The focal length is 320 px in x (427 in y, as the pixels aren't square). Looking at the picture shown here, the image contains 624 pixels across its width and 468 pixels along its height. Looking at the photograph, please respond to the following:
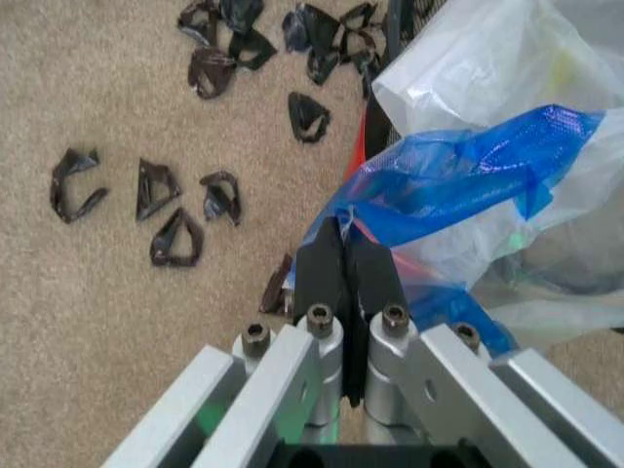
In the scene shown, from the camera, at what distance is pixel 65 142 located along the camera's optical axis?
410 millimetres

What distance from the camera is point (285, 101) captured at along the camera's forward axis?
0.468 m

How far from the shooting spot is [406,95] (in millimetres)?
170

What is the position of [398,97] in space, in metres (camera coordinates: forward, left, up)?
(0.171, -0.047, 0.056)

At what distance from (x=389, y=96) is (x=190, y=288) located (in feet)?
1.054

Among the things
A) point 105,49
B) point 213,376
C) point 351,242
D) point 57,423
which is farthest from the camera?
point 105,49

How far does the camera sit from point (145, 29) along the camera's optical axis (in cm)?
45.6

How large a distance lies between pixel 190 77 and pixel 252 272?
228 millimetres

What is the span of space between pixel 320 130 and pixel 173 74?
0.715 ft

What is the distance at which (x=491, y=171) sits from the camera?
128 mm

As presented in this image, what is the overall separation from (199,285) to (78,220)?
160 mm

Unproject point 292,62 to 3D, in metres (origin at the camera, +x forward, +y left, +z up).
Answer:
(0.479, 0.030, 0.196)

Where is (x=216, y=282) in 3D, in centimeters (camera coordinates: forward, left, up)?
(41.1, 12.3, -4.5)

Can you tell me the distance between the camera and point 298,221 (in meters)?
0.441

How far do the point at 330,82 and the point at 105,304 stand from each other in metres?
0.379

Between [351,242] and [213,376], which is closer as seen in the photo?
[213,376]

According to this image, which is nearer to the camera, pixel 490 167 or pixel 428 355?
pixel 428 355

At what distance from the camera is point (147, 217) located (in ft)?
1.333

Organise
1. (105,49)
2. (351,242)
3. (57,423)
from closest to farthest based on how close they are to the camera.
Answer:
(351,242) → (57,423) → (105,49)

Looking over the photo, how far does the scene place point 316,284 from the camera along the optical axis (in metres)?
0.104

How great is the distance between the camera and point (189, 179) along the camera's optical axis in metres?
0.426

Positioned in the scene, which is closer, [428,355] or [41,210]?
[428,355]

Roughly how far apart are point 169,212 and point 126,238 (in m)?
0.056
